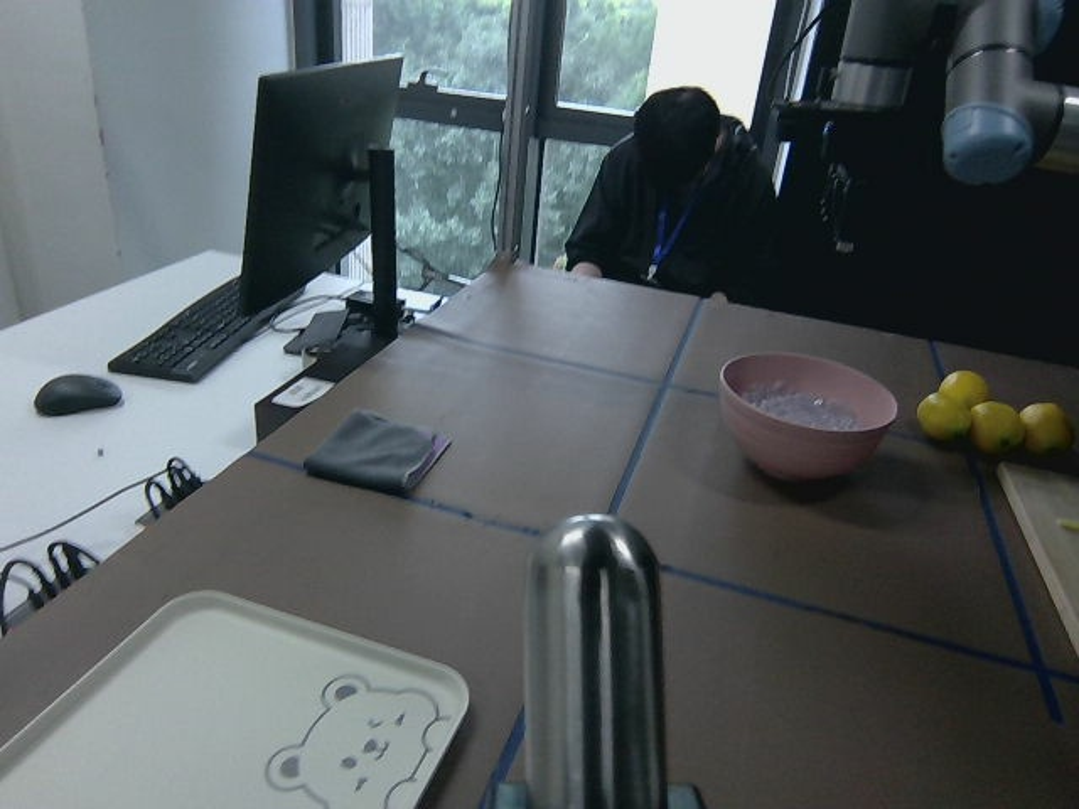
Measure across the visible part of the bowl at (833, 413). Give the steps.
True size ~ 19.3 cm
Edge pixels: (724, 416), (896, 416)
Size in pixels = 896 - 724 = 172 px
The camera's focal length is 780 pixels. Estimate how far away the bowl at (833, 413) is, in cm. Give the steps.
Distance = focal length * true size / size in pixels = 780 * 19.3 / 172 = 87.5 cm
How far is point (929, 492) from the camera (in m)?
0.906
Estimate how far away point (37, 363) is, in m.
1.215
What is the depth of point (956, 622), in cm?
71.2
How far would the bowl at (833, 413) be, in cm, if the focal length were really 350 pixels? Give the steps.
Distance = focal length * true size / size in pixels = 350 * 19.3 / 172 = 39.3 cm
